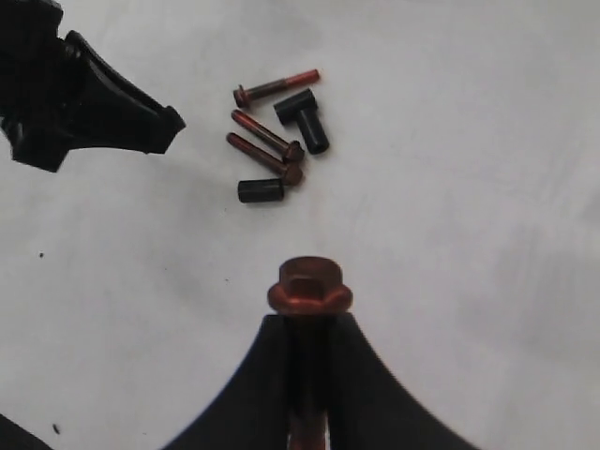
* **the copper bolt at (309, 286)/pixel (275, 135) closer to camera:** the copper bolt at (309, 286)
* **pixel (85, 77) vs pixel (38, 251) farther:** pixel (38, 251)
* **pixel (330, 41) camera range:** 400 millimetres
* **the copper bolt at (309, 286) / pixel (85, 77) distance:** 196 millimetres
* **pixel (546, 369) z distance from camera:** 302 millimetres
